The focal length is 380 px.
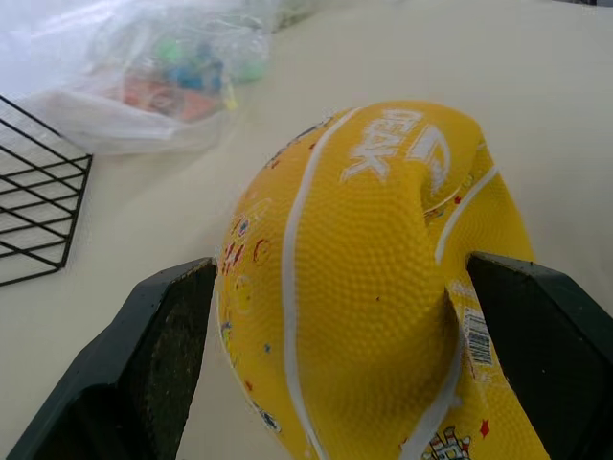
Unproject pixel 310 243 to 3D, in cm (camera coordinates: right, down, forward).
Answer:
(0.1, 0.4, 9.4)

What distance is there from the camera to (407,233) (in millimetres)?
85

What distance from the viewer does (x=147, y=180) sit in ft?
1.168

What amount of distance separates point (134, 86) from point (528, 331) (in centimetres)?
45.8

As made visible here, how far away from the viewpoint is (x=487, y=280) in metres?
0.091

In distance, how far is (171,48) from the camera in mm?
433

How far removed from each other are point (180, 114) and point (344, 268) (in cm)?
35.5

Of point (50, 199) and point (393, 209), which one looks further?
point (50, 199)

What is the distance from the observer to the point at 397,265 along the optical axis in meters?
0.084

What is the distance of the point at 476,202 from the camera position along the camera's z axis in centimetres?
12.6

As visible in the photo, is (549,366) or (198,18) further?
(198,18)

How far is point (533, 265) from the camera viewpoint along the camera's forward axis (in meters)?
0.082

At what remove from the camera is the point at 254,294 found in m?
0.108

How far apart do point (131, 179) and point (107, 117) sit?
0.195 feet

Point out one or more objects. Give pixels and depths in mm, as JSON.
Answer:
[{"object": "ball", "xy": [355, 288], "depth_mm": 86}]

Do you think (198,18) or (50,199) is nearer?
(50,199)

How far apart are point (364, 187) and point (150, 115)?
0.963 ft

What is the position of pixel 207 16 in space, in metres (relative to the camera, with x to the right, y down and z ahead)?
(-0.122, -0.262, 0.463)
